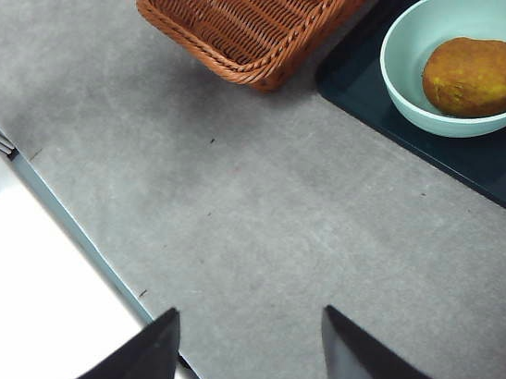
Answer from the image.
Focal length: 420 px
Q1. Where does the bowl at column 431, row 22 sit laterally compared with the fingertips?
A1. 14.6 centimeters right, approximately.

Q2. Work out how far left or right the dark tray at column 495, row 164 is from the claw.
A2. Something like 18.5 centimeters right.

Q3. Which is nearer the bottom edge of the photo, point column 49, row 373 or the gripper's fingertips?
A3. Point column 49, row 373 is closer to the bottom edge than the gripper's fingertips.

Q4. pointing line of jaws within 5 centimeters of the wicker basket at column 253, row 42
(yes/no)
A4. No

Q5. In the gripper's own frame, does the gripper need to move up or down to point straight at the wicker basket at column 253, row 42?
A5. It's up.

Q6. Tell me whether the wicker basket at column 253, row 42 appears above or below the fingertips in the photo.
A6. The wicker basket at column 253, row 42 appears above the fingertips in the photo.

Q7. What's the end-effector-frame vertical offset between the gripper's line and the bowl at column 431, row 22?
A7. Nudge it 9.9 centimeters up.

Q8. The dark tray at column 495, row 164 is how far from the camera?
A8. 31.6 centimeters.

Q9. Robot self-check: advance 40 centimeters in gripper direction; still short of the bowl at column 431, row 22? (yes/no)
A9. No

